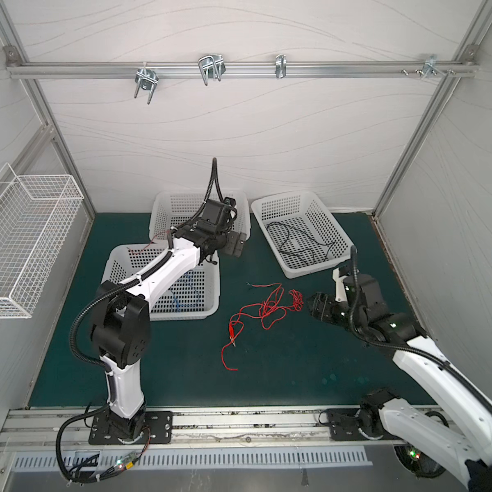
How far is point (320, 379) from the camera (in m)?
0.83
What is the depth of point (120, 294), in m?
0.52
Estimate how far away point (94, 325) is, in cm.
51.2
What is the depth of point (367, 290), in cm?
60.4
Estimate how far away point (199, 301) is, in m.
0.98
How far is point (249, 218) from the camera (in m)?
1.09
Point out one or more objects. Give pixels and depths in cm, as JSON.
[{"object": "black cable", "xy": [297, 242], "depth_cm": 114.3}, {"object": "white basket", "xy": [299, 235], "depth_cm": 117.1}]
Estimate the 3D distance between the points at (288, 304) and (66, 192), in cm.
70.5
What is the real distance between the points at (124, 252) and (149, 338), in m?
0.52
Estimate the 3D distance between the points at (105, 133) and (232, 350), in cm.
80.5
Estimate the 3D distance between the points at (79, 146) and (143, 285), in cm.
74.5
